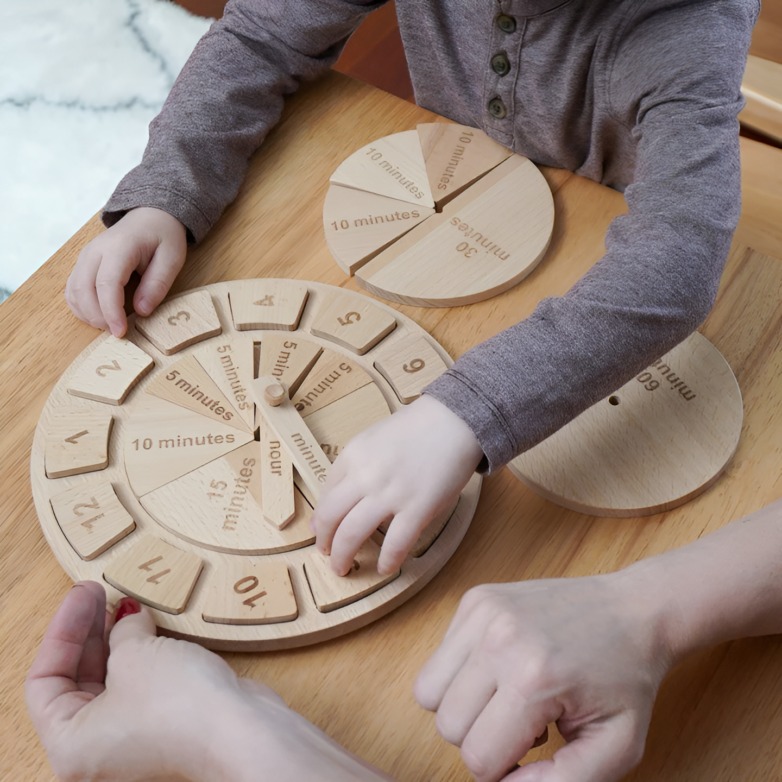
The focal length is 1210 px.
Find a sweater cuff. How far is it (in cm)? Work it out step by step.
Location: (157, 202)
Opposite edges: (108, 199), (208, 219)
Size in the image = sqrt((208 - 108)**2 + (219 - 199)**2) = 102 px
True size ~ 6.8 cm
Depth = focal length * true size / size in the image = 1210 * 6.8 / 102 = 80.7 cm
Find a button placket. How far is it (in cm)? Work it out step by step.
Location: (501, 74)
Opposite edges: (498, 139), (504, 3)
Size in the image = sqrt((504 - 498)**2 + (139 - 3)**2) = 136 px
True size ~ 10.0 cm
Depth = focal length * true size / size in the image = 1210 * 10.0 / 136 = 89.0 cm
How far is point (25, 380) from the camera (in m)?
0.764
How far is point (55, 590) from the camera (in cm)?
68.5
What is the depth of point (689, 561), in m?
0.660
